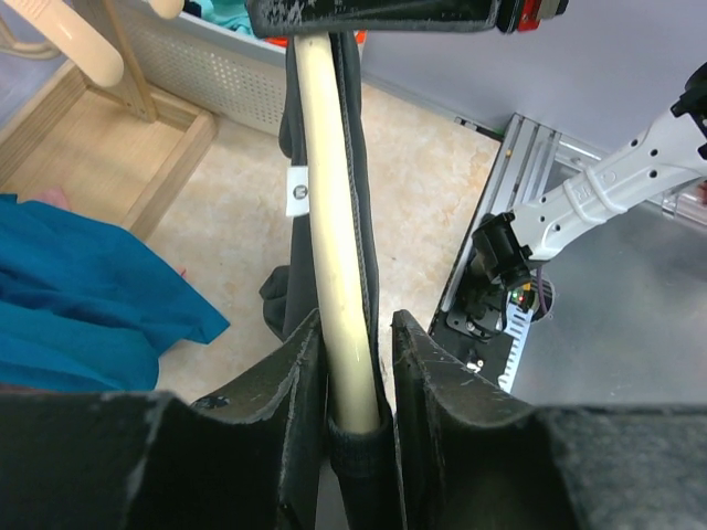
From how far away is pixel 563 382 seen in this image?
0.607 metres

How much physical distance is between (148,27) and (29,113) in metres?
0.227

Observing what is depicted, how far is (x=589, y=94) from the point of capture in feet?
2.236

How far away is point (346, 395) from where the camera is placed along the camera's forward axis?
118 mm

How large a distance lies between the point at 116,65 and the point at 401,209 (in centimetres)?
47.9

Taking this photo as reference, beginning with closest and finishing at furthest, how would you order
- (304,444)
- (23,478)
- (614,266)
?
(23,478), (304,444), (614,266)

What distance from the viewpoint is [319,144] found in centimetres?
13.4

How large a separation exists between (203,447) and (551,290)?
0.683m

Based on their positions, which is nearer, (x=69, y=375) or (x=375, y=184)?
(x=69, y=375)

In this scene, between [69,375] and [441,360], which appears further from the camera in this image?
[69,375]

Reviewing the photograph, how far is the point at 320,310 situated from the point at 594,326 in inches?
25.04

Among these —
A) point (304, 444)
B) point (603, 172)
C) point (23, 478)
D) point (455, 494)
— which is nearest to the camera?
point (23, 478)

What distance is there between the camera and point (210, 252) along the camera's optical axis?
0.619 m

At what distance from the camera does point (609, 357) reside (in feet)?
2.058

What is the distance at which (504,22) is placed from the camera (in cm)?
13.8

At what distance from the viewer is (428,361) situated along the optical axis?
9.8 cm

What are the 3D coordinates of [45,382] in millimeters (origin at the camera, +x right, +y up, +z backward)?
(-216, -81, -295)

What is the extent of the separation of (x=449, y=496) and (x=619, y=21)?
28.08 inches

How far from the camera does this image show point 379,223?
66.4 centimetres

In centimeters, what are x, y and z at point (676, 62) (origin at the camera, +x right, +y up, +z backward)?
(43.9, 28.1, -59.0)

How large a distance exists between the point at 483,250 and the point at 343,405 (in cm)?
44.9

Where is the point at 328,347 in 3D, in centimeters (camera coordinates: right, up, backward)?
(-0.9, -2.3, -12.3)
